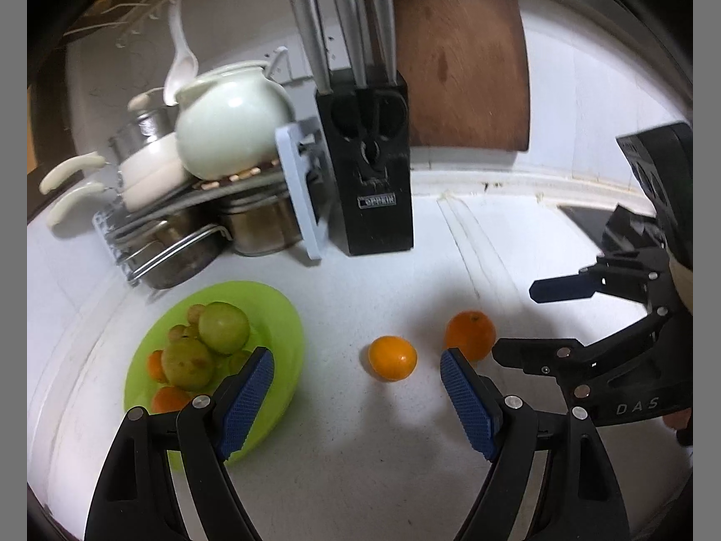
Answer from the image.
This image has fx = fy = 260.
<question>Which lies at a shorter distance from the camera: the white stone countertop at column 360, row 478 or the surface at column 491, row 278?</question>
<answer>I'd say the white stone countertop at column 360, row 478.</answer>
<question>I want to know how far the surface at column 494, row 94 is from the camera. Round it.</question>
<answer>Looks like 29 cm.</answer>
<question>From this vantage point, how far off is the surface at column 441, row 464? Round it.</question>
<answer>The surface at column 441, row 464 sits about 13 cm away.</answer>
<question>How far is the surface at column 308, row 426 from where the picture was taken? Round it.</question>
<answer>It's 17 cm away.</answer>
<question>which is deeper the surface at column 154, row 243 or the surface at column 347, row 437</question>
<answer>My answer is the surface at column 154, row 243.</answer>
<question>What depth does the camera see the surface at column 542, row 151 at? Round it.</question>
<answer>Maybe 36 cm.</answer>
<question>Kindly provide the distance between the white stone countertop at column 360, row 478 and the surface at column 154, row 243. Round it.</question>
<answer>Somewhere around 37 cm.</answer>
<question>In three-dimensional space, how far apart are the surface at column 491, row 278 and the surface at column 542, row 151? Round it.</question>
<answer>Roughly 35 cm in a straight line.</answer>
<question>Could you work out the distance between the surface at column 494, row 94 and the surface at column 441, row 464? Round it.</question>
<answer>Approximately 48 cm.</answer>
